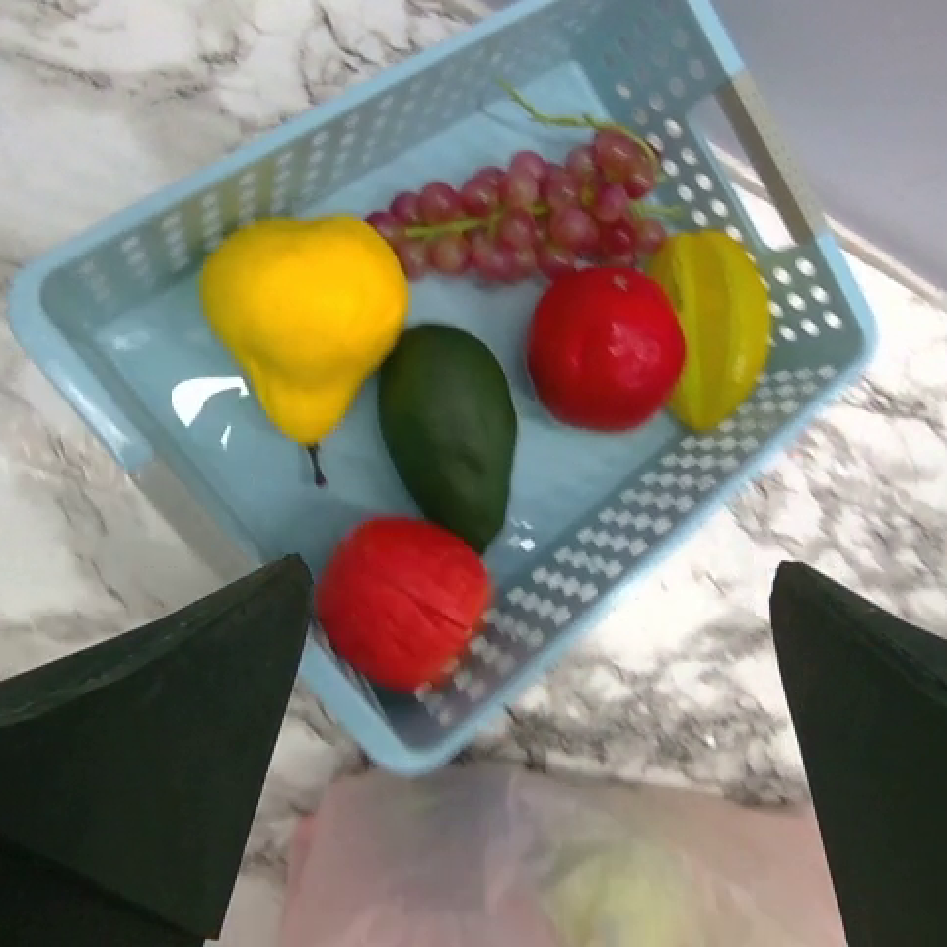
Prompt: Is the bag @ column 468, row 857 to the gripper's left or to its right?
Response: left

Prompt: How far into the scene is the bag @ column 468, row 857, counting from the camera? Report lengths in centimeters. Digits only.
Response: 30.2

